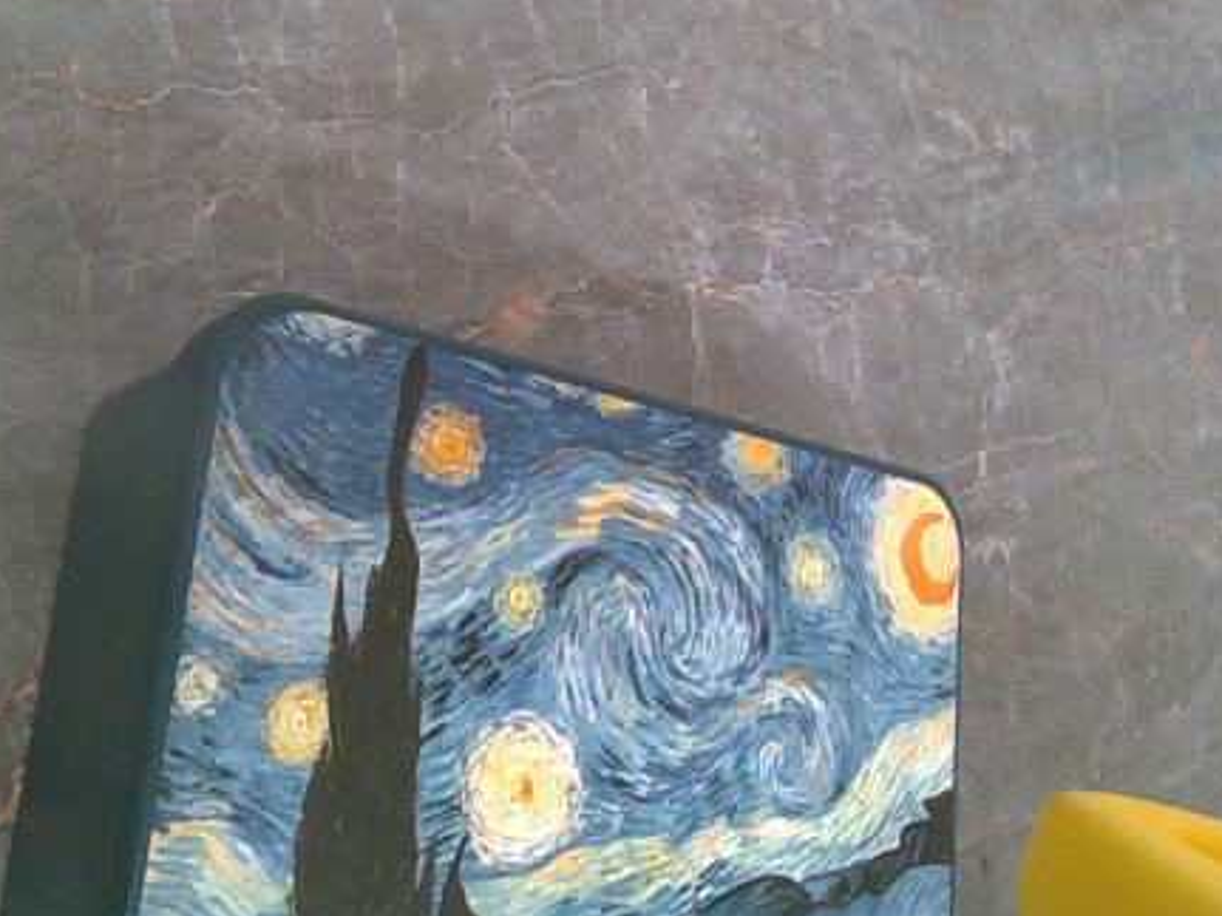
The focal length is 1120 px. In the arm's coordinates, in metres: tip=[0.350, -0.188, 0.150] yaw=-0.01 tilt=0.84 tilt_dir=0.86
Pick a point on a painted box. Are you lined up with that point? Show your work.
Painted box: pixel (494, 738)
Going straight down, the gripper lands at: (186, 761)
Gap right in the picture ≈ 0.049 m
Gap up in the picture ≈ -0.001 m
Picture right, in the arm's axes = (cos(yaw), sin(yaw)) = (cos(-0.01), sin(-0.01)) = (1.000, -0.010)
Picture up, in the arm's axes = (-sin(yaw), cos(yaw)) = (0.010, 1.000)
Move = gap right * picture right + gap up * picture up = 0.049 * (1.000, -0.010) + (-0.001) * (0.010, 1.000) = (0.049, -0.001) m
New position = tip + move = (0.350, -0.188) + (0.049, -0.001) = (0.399, -0.189) m
Distance to move = sqrt(0.049^2 + (-0.001)^2) = 0.049 m
Lined up (within 0.02 m)? 0.049 >= 0.02, so no
